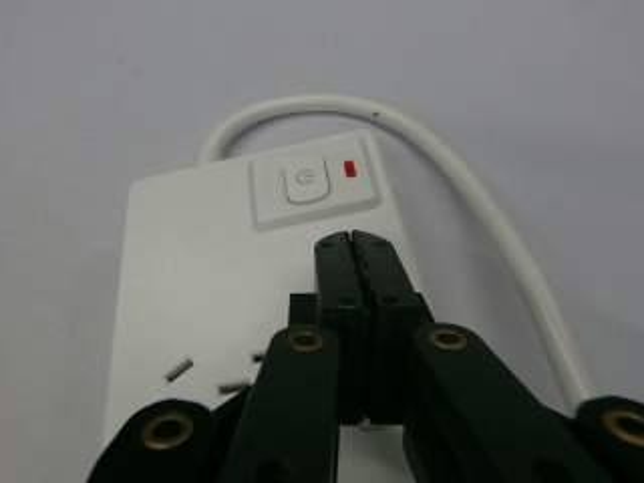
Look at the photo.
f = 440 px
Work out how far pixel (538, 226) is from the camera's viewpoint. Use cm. Pixel (538, 226) sits about 14.3 cm away.
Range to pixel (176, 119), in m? Approximately 0.196 m.
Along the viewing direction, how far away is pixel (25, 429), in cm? It's about 13.3 cm away.
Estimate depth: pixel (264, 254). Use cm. Pixel (264, 254) sits about 12.4 cm away.
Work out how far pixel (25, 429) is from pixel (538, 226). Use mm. approx 175 mm
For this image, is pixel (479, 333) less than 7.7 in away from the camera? yes
